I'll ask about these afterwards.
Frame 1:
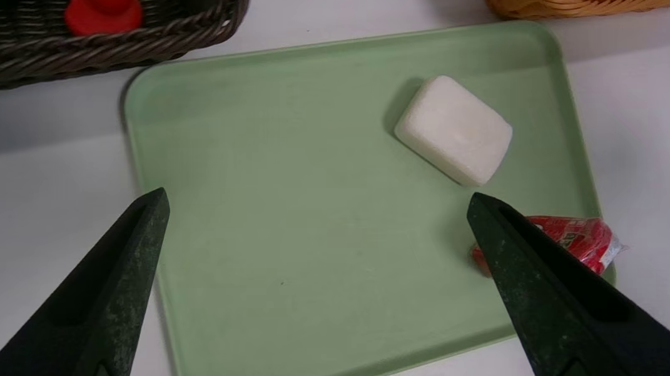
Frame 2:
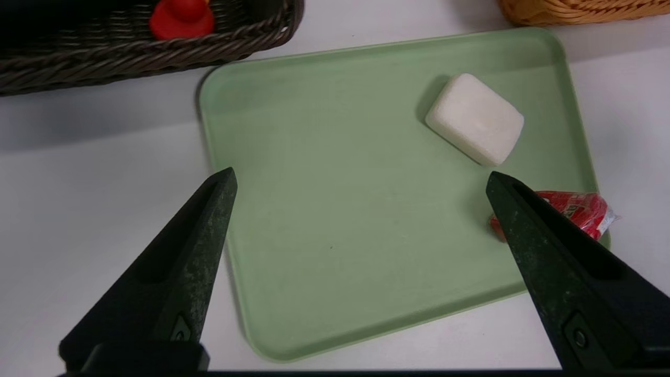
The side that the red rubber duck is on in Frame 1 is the left.
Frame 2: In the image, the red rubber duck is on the left.
